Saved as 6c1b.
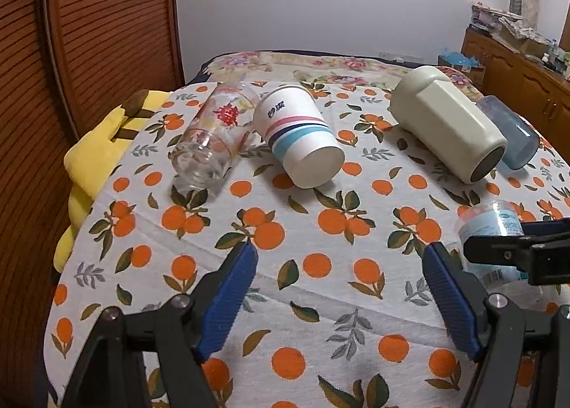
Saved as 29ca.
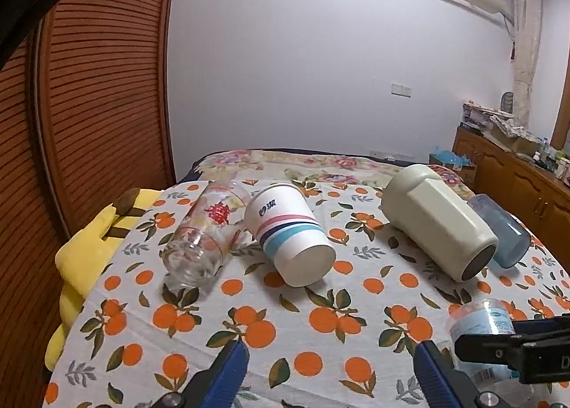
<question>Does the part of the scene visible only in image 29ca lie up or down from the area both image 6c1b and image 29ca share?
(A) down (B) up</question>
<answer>(B)</answer>
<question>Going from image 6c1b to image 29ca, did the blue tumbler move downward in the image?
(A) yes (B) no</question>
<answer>(A)</answer>
